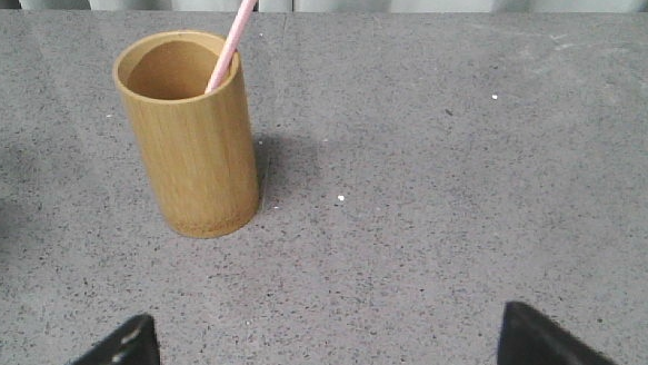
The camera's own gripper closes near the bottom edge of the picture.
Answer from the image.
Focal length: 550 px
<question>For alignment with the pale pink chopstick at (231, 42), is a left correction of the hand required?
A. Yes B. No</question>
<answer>A.</answer>
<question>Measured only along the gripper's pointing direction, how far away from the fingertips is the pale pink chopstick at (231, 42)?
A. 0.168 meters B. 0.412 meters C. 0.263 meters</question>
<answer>C.</answer>
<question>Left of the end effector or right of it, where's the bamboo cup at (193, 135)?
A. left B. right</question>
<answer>A.</answer>
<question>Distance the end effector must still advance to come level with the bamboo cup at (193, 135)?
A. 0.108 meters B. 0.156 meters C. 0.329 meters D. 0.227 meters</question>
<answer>D.</answer>
